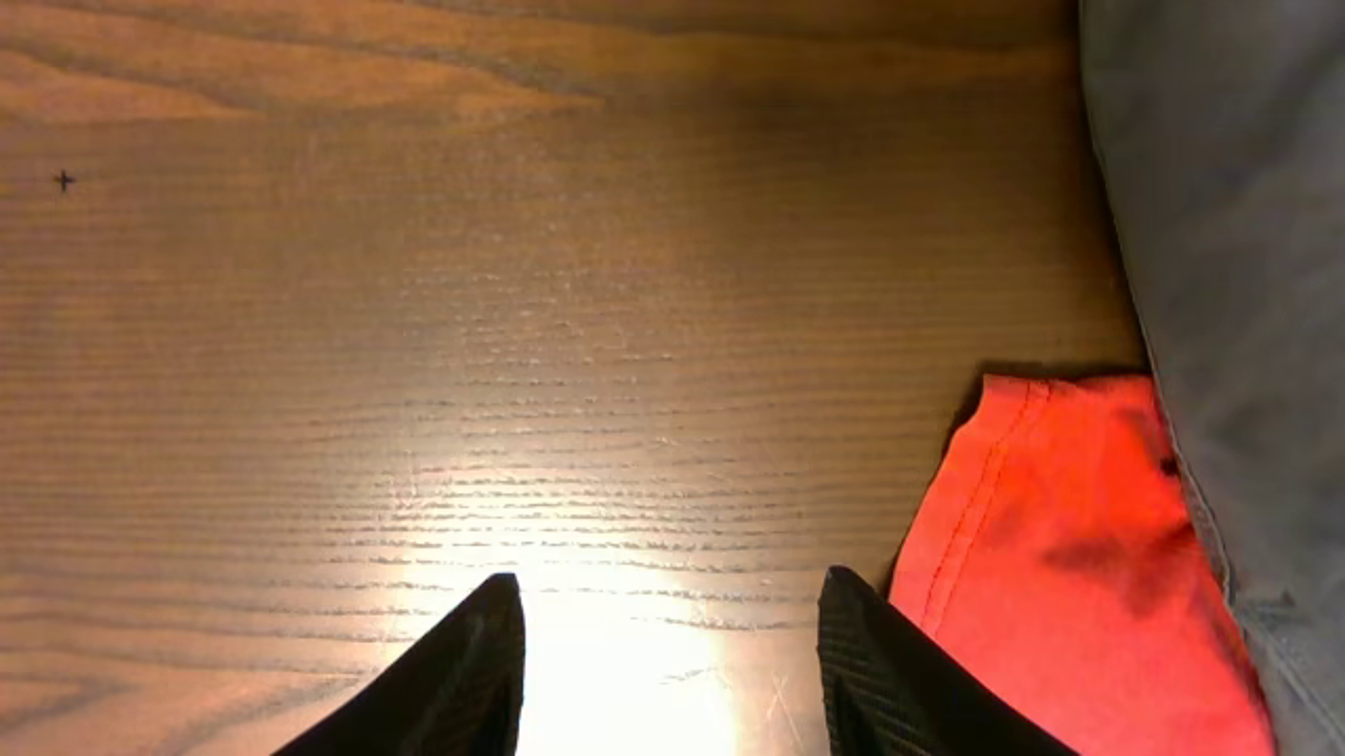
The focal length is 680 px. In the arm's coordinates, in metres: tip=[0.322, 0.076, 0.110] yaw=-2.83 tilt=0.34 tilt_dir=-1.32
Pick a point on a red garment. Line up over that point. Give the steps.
Red garment: at (1051, 549)
Where the gripper would land: (658, 451)
Offset right in the picture ≈ 0.123 m
Offset up in the picture ≈ -0.029 m
Picture right, in the arm's axes = (cos(yaw), sin(yaw)) = (cos(-2.83), sin(-2.83)) = (-0.952, -0.307)
Picture up, in the arm's axes = (-sin(yaw), cos(yaw)) = (0.307, -0.952)
Move = offset right × picture right + offset up × picture up = 0.123 × (-0.952, -0.307) + (-0.029) × (0.307, -0.952) = (-0.126, -0.010) m
Goal = tip + move = (0.322, 0.076) + (-0.126, -0.010) = (0.196, 0.066) m
Length of the move = √((-0.126)² + (-0.010)²) = 0.126 m
Lined up to begin with (within 0.02 m)? 0.126 ≥ 0.02, so no
